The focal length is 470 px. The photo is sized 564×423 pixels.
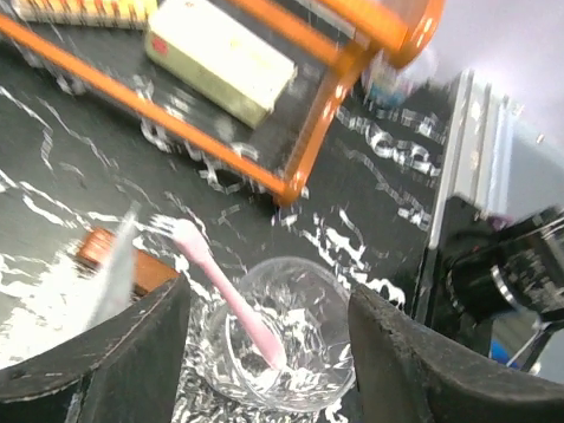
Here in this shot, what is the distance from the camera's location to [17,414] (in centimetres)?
5.0

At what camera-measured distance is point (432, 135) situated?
0.515 meters

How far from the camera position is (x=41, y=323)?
277mm

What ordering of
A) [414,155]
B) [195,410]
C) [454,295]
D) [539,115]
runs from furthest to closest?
[539,115] > [414,155] > [454,295] > [195,410]

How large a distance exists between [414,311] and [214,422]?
0.204 m

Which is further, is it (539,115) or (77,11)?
(539,115)

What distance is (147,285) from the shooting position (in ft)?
0.782

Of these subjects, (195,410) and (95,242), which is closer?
(95,242)

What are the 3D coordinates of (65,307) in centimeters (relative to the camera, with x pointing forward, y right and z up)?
(28.7, -13.7, -6.1)

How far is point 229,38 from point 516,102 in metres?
0.411

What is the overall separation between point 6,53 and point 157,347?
322mm

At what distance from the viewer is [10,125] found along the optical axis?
31.7cm

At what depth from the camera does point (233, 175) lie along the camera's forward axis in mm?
381

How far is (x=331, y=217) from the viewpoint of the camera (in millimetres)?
408

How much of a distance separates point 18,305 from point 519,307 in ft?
1.210

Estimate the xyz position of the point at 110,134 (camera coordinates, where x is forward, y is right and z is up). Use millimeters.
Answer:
(348, -129, 58)

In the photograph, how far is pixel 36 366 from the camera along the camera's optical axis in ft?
0.253

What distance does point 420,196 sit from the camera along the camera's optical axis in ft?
1.537

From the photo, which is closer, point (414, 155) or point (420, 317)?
point (420, 317)

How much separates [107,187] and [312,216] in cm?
16.8

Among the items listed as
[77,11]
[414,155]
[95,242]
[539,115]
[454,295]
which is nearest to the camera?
[95,242]

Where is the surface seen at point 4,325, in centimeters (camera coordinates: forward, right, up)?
(26.8, -16.6, -6.8)

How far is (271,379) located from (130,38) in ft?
0.964
